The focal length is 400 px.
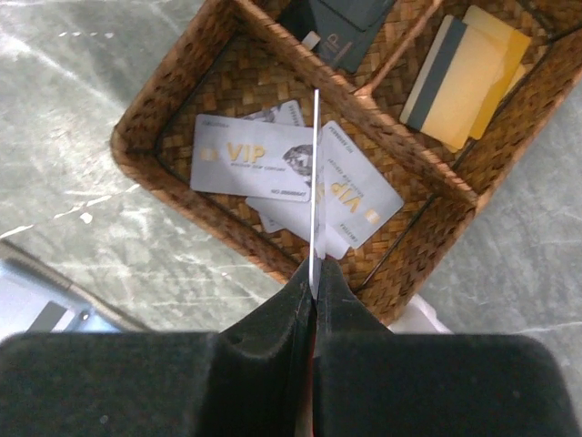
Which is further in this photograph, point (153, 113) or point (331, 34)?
point (331, 34)

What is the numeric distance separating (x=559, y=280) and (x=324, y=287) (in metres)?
0.30

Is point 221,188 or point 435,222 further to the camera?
point 221,188

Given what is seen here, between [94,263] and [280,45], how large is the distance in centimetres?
20.6

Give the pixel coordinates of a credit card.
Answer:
[315, 164]

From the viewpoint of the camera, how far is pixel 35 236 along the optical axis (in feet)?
0.99

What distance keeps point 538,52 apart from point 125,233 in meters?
0.34

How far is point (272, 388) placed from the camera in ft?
0.16

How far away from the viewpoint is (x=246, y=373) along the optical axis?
0.04m

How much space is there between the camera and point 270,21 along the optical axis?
20.8 centimetres

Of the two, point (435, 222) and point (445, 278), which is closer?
point (435, 222)

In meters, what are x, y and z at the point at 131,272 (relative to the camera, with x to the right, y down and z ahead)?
(-0.117, 0.040, 0.308)

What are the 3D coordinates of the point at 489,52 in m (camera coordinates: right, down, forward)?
(0.149, -0.125, 0.280)

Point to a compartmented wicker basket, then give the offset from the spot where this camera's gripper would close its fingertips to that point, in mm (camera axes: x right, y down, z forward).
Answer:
(424,246), offset (80, 1, 113)

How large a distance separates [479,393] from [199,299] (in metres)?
0.30

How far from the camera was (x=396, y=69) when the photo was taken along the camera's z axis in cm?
28.6

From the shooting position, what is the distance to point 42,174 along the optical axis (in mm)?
297

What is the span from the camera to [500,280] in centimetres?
31.3

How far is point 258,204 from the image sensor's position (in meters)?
0.29
